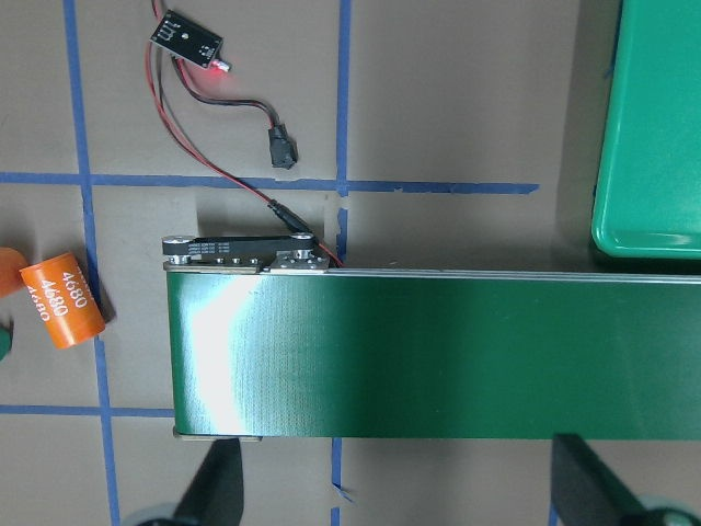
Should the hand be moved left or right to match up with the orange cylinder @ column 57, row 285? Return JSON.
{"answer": "left"}

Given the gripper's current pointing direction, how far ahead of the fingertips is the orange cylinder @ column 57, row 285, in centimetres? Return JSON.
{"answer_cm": 29.4}

